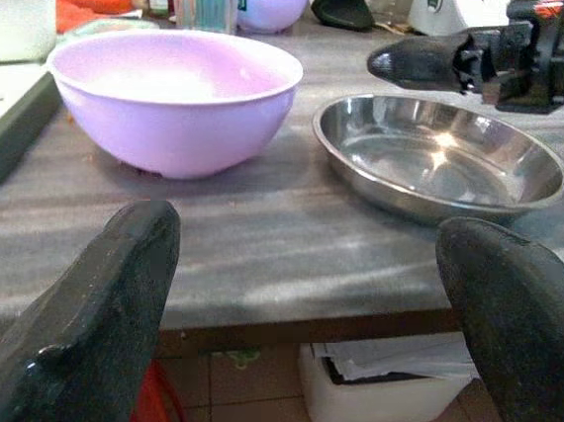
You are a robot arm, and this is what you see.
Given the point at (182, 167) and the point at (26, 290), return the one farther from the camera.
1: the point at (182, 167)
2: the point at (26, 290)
1: the point at (182, 167)
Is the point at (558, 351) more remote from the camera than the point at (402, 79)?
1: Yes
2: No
2: No
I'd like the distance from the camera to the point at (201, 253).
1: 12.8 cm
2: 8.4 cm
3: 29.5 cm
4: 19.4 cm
4: 19.4 cm
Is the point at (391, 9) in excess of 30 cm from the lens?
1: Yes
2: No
1: Yes
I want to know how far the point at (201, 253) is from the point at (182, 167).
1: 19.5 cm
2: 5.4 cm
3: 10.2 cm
2: 5.4 cm
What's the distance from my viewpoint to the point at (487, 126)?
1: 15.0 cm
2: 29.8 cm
2: 29.8 cm
